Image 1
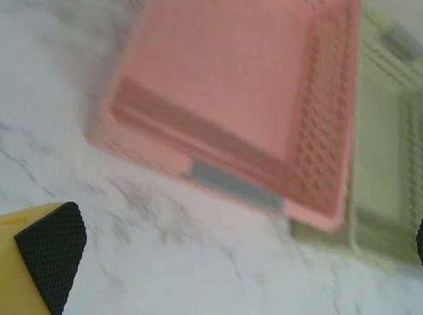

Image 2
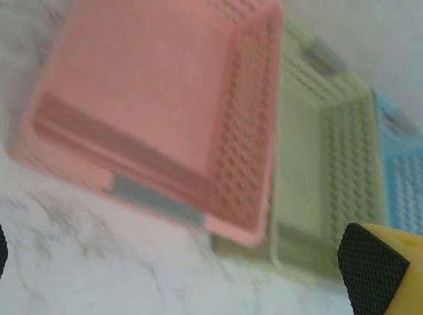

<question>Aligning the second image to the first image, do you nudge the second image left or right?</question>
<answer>right</answer>
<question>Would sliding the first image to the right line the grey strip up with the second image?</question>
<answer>no</answer>
